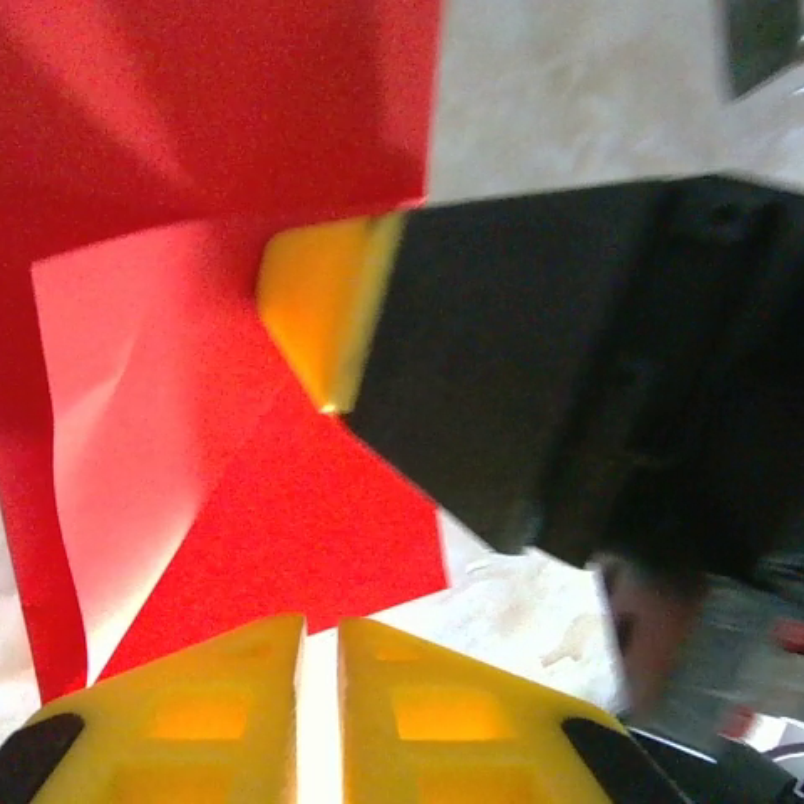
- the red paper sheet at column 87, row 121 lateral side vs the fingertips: Left
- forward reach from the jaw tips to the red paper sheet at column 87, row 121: 4.5 cm
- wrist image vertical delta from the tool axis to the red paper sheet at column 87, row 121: Up by 6.7 cm
